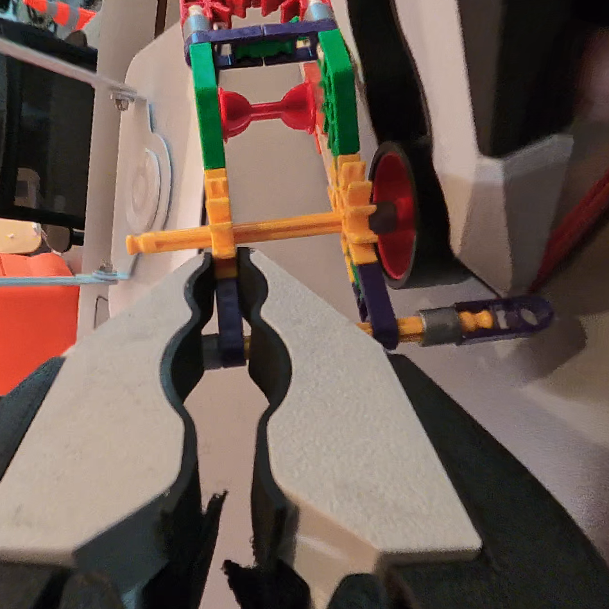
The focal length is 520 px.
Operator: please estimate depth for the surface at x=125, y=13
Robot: 43.8 centimeters.
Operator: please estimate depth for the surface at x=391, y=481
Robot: 7.4 centimeters.
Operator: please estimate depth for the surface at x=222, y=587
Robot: 28.3 centimeters.
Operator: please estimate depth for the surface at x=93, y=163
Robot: 50.5 centimeters.
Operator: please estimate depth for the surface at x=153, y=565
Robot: 6.9 centimeters.
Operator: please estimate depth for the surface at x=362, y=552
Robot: 6.5 centimeters.
